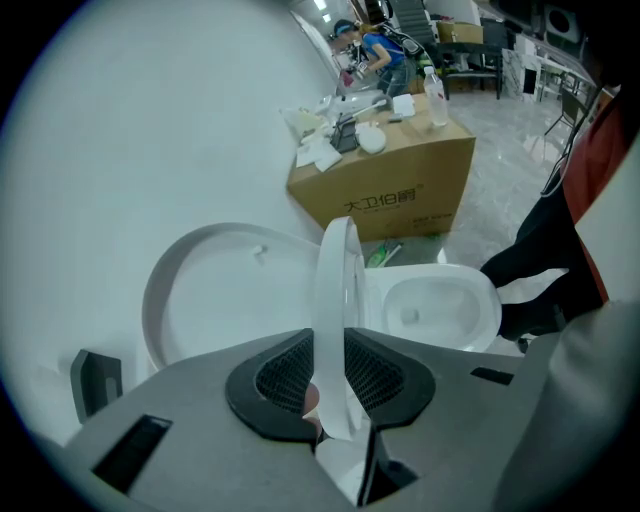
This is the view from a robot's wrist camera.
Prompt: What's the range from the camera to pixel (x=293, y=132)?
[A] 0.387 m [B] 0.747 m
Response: B

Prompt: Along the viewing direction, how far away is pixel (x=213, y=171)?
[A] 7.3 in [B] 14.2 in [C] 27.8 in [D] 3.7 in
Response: B

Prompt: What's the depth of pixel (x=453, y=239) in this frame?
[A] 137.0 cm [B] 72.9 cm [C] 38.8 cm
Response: B

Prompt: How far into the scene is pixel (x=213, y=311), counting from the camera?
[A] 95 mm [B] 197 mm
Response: B

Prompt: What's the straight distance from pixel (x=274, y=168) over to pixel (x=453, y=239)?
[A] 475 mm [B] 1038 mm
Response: B

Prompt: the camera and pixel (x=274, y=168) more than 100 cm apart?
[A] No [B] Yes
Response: A

